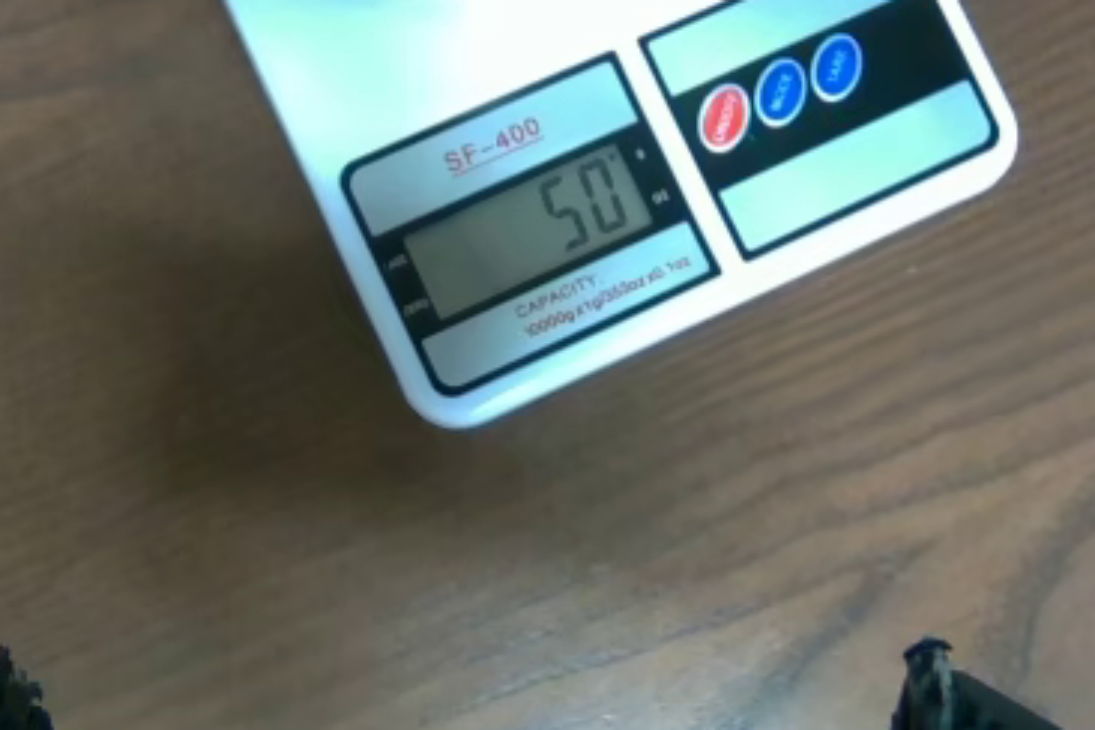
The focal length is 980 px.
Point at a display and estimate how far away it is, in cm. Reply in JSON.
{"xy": [569, 210], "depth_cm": 21.2}
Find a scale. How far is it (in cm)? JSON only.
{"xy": [617, 52], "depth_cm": 21.6}
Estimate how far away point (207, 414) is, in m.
0.221
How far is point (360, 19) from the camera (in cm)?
21.5
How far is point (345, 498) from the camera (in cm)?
21.8
